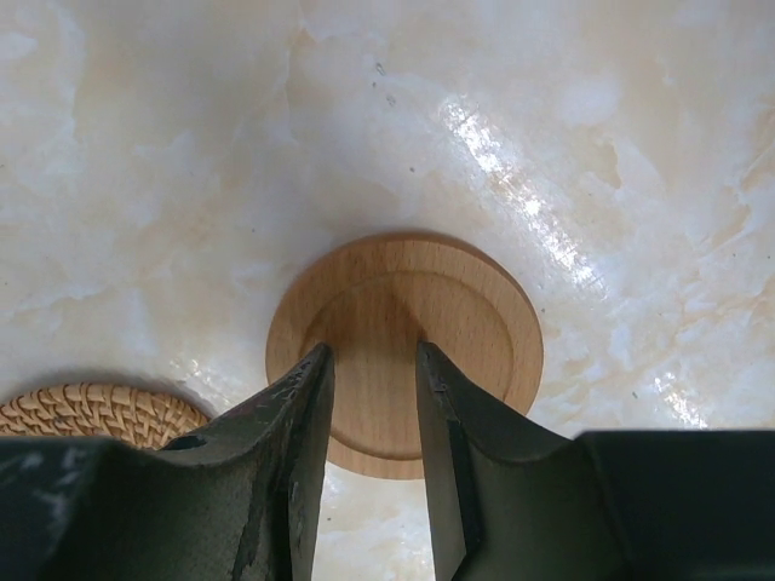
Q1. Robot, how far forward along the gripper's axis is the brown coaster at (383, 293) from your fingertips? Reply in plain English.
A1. Measured along the approach axis, the fingertips are short of the brown coaster at (383, 293) by 1.4 centimeters.

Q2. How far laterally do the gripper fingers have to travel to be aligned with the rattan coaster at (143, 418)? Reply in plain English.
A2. To line the gripper up with the rattan coaster at (143, 418), it needs to move 7.9 centimeters left.

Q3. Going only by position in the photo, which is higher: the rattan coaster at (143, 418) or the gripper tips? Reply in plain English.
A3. In the photo, the gripper tips appear higher than the rattan coaster at (143, 418).

